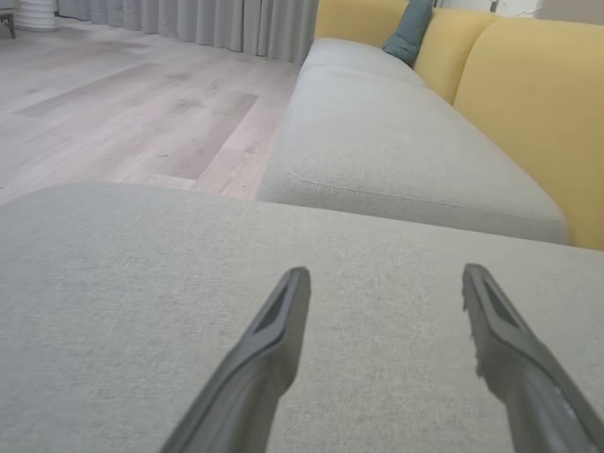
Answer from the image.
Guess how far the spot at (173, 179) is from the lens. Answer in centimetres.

131.7 centimetres

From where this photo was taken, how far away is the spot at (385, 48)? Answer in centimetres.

233.1 centimetres

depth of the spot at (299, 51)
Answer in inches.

142.4 inches

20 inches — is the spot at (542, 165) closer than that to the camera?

no

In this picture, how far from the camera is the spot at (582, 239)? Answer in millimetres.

650 millimetres

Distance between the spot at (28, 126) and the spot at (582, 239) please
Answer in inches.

68.7 inches

